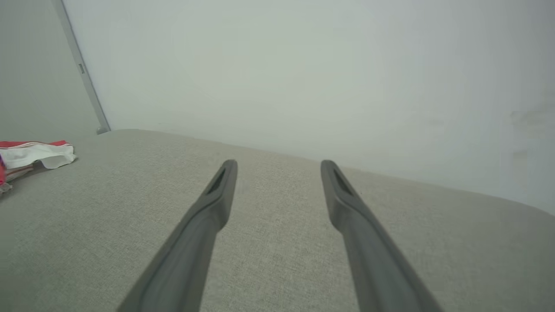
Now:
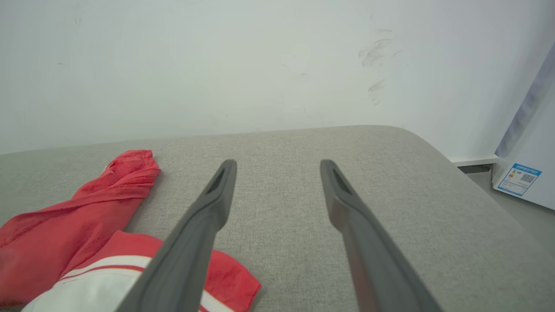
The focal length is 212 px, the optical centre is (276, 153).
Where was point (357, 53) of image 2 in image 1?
[509, 113]
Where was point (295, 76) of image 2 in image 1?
[424, 121]
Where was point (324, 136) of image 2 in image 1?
[460, 203]
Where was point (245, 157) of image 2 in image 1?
[371, 204]
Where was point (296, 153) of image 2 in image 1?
[431, 218]
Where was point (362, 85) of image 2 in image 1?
[504, 148]
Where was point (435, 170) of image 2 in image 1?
out of view
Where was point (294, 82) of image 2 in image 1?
[421, 127]
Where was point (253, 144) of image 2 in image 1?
[376, 190]
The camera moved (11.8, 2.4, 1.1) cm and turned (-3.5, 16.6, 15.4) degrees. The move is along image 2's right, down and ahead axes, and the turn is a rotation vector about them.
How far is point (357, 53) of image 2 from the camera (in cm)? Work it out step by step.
Same point in image 1: (509, 113)
Lens distortion: too large to triangulate
Depth by eye ≈ 55.1 cm
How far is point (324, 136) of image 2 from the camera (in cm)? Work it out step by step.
Same point in image 1: (460, 203)
Lens distortion: too large to triangulate
Depth by eye ≈ 42.2 cm
